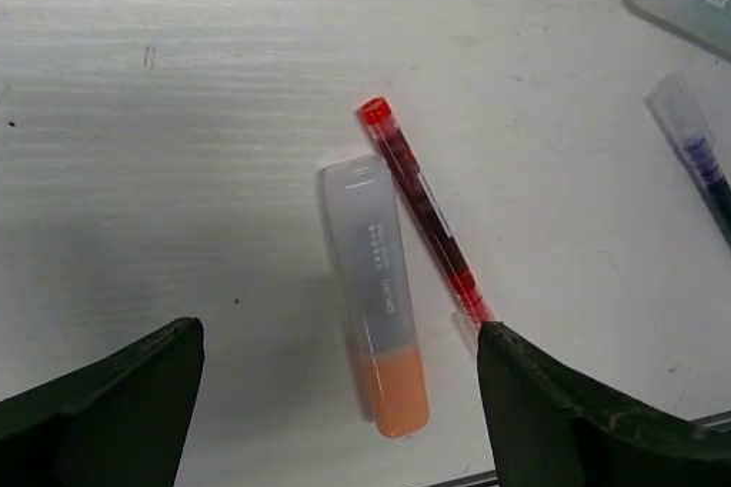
**Question:** how far ahead of the gripper tips is the purple pen at (674, 107) along its axis
Measure in cm. Tell me briefly.
**Answer:** 11.5 centimeters ahead.

**Question:** How far in front of the tool tip does the red pen at (376, 114) sit along the tool axis, ignoring sideways offset in cm? Tell me briefly.
**Answer:** 7.3 centimeters along the approach axis.

**Question:** Could you work out how far sideways the hand needs to shift to line up with the purple pen at (674, 107) in cm? Tell me briefly.
**Answer:** About 13.5 centimeters to the right.

**Question:** I need to center on the red pen at (376, 114). Shift left or right? Tell me briefly.
**Answer:** The red pen at (376, 114)? right.

